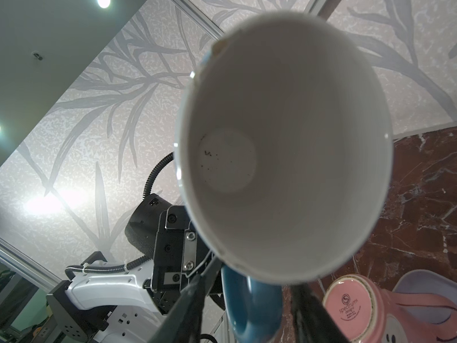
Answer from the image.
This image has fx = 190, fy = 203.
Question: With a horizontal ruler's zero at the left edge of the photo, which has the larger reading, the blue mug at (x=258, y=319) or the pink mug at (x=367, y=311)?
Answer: The pink mug.

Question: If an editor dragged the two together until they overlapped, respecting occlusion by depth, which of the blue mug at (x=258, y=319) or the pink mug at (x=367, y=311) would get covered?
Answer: The pink mug.

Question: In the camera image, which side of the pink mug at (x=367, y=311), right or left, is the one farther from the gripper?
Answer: Right.

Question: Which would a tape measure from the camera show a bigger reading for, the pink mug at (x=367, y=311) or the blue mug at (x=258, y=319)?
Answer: The pink mug.

